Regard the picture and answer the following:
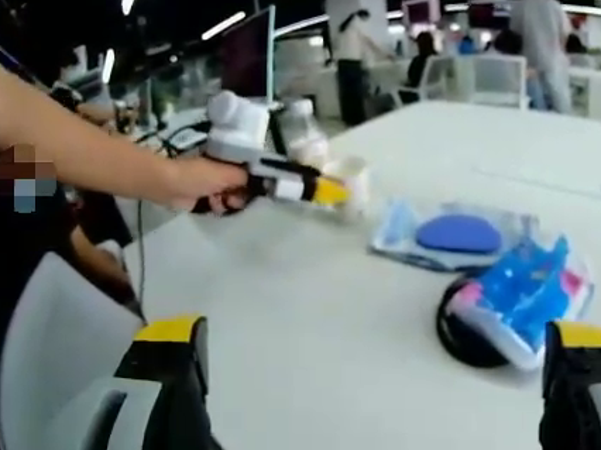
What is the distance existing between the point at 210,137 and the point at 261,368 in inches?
9.63

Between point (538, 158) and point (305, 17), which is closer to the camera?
point (538, 158)

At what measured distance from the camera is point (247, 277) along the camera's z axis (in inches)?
15.54

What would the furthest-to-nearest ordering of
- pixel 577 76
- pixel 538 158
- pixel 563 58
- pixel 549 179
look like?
pixel 577 76 → pixel 563 58 → pixel 538 158 → pixel 549 179

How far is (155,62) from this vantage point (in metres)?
4.507

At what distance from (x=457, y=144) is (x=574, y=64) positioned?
399.8 cm

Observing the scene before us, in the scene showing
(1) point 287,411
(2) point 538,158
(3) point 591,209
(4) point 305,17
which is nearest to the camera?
(1) point 287,411

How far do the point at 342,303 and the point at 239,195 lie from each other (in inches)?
6.84

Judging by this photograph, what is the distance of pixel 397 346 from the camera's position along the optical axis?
0.250 metres

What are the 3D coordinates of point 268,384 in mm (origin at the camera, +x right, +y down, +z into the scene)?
(-37, 148, 251)

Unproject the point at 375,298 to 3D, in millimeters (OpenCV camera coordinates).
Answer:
(78, 80, 309)

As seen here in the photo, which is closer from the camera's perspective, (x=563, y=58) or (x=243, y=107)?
(x=243, y=107)

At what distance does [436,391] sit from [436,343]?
0.051m

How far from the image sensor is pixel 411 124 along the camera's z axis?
815mm

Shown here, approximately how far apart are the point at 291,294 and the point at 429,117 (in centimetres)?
77.4

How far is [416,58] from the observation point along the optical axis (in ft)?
7.874

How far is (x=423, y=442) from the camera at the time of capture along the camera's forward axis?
167 millimetres

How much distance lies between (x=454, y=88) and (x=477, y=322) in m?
2.953

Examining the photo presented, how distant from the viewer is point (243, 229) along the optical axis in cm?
50.6

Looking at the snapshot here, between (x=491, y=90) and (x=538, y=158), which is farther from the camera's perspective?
(x=491, y=90)

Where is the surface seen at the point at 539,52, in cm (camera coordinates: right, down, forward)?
(183.3, -136.4, 150.7)

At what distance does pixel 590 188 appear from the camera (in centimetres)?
33.1

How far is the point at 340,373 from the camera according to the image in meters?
0.244
